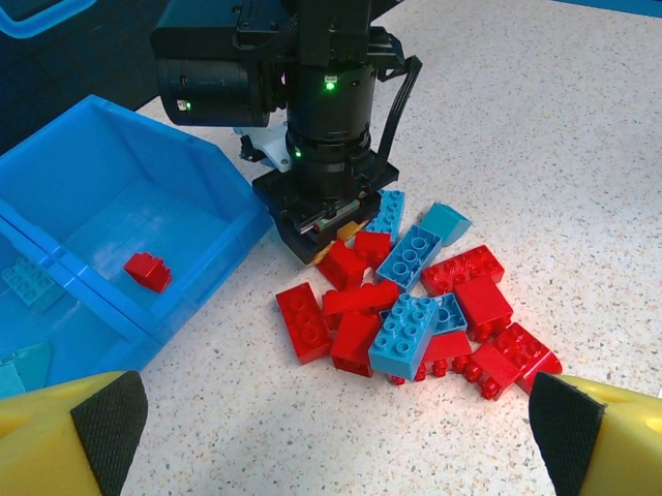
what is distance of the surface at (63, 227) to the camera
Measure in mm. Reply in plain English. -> Around 454 mm.
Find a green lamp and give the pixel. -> (331, 85)
